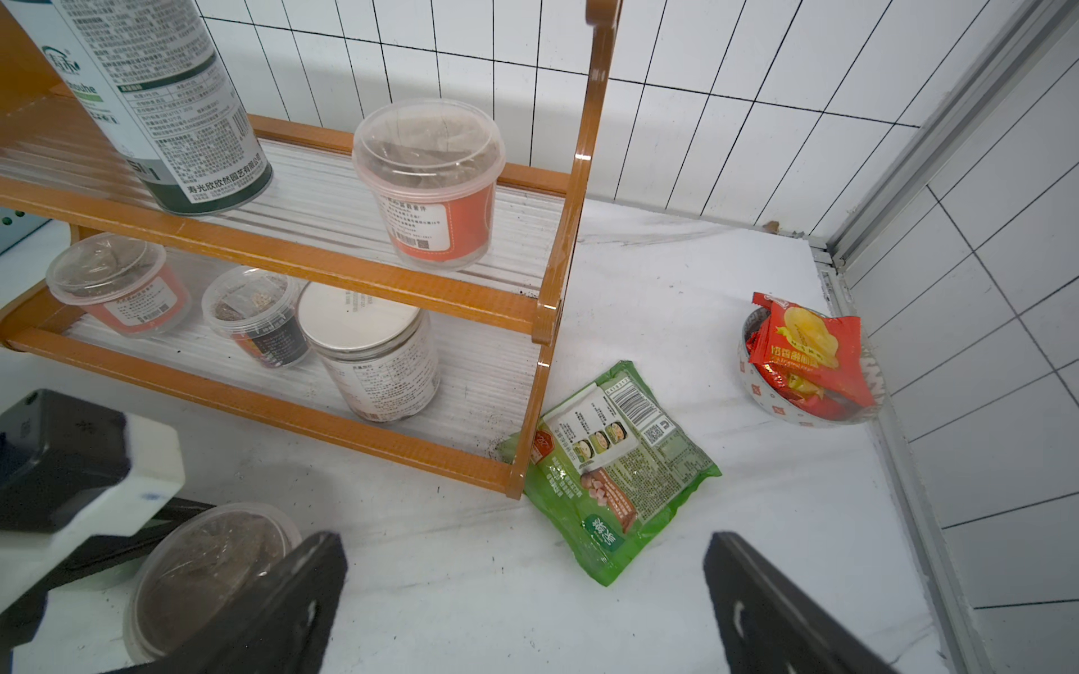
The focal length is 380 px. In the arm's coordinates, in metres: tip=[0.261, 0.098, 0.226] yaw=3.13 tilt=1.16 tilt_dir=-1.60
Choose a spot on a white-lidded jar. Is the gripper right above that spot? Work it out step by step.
White-lidded jar: pixel (368, 335)
Where the gripper would land: (511, 629)
Error right in the picture: about -0.101 m
Error up in the picture: about 0.135 m
Picture right, in the arm's axes = (cos(yaw), sin(yaw)) = (cos(3.13), sin(3.13)) = (-1.000, 0.012)
Picture up, in the arm's axes = (-sin(yaw), cos(yaw)) = (-0.012, -1.000)
Move = error right * picture right + error up * picture up = -0.101 * (-1.000, 0.012) + 0.135 * (-0.012, -1.000) = (0.099, -0.136) m
Target = tip + move = (0.261, 0.098) + (0.099, -0.136) = (0.360, -0.038) m
Distance to move = sqrt(0.099^2 + (-0.136)^2) = 0.168 m
Lined up (within 0.02 m)? 0.168 >= 0.02, so no
